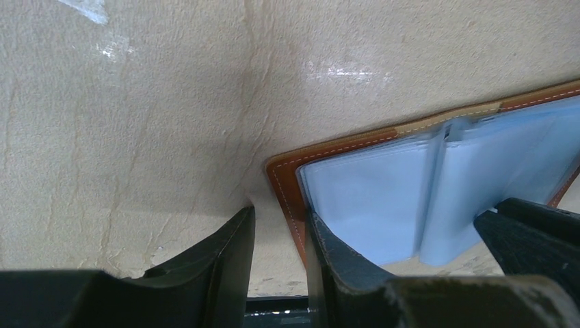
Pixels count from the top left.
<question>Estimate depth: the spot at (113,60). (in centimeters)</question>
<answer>9</answer>
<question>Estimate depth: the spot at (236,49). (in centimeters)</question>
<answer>10</answer>
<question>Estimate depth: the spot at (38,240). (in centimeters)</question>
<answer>14</answer>
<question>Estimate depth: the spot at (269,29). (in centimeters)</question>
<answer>9</answer>
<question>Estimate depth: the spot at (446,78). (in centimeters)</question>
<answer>11</answer>
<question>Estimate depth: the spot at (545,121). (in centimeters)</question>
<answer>13</answer>
